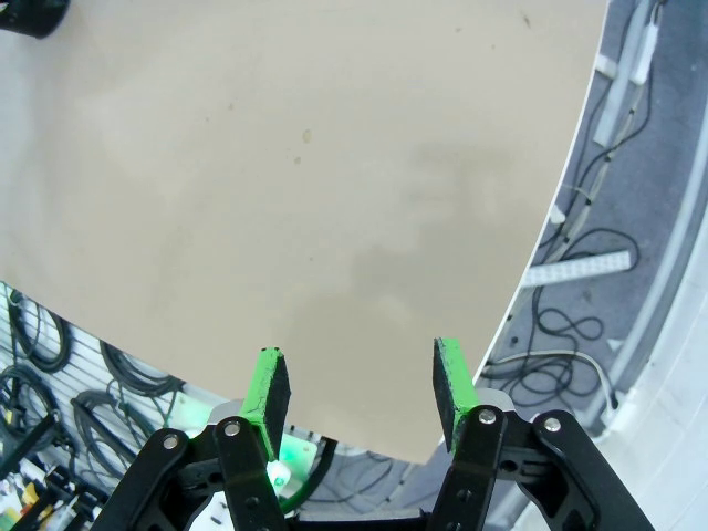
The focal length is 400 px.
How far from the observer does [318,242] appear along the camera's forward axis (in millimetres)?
358

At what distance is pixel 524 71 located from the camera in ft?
0.98

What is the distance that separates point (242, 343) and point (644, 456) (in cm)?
133.2

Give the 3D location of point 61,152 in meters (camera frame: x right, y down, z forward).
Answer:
(-0.339, -0.140, 0.361)

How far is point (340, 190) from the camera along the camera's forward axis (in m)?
0.34

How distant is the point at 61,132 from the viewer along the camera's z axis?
0.36 metres

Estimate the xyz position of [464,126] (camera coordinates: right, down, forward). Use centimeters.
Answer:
(9.3, -12.5, 31.9)

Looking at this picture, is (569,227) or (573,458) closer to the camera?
(573,458)

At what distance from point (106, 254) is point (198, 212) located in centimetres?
13.2

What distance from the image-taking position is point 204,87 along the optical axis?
332mm

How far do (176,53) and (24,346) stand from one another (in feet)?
2.21

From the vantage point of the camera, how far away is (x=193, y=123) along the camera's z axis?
341mm

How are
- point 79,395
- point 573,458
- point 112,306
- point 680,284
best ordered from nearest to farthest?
1. point 573,458
2. point 112,306
3. point 79,395
4. point 680,284

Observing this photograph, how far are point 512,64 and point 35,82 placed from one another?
54.0 centimetres

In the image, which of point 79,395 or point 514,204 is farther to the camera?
point 79,395

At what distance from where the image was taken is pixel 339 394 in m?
0.40

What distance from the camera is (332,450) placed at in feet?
1.94

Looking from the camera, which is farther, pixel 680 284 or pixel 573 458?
pixel 680 284

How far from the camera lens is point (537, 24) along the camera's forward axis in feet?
0.94

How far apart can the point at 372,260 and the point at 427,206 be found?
6.8 centimetres

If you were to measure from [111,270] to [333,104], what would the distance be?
297 millimetres

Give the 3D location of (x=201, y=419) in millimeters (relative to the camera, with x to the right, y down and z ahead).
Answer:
(-244, 234, 581)

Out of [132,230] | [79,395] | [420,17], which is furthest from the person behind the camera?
[79,395]
